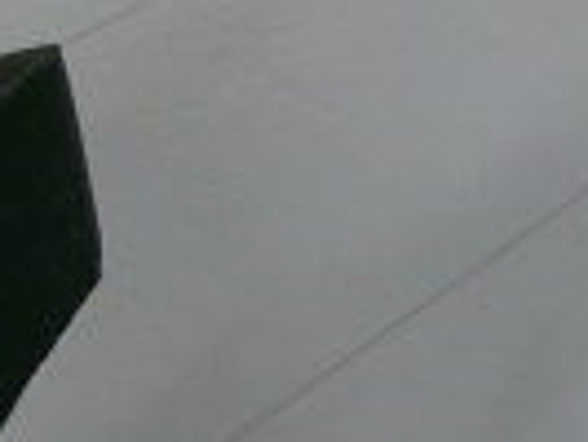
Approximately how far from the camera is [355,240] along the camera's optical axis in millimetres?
196

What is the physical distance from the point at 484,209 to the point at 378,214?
0.022 metres

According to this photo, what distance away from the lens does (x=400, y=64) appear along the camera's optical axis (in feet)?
0.694

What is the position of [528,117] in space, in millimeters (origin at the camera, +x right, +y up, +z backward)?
(51, 23, -203)

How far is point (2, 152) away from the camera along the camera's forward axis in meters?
0.081

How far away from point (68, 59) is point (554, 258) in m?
0.112

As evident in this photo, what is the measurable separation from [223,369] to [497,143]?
2.83 inches

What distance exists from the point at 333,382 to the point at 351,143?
51mm

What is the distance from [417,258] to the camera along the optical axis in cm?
19.3

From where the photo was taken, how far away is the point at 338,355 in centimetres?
18.7

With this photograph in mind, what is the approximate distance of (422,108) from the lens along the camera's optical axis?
0.677ft

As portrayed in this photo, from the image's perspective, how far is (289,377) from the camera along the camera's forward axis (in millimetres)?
186

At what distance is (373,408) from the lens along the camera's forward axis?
18.2 cm

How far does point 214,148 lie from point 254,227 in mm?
20

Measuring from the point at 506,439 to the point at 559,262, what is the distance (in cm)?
3.7

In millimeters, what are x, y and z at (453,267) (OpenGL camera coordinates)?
(32, -9, -191)

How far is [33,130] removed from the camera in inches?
3.31

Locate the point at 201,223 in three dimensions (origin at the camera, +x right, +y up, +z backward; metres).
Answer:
(-0.017, 0.000, -0.200)
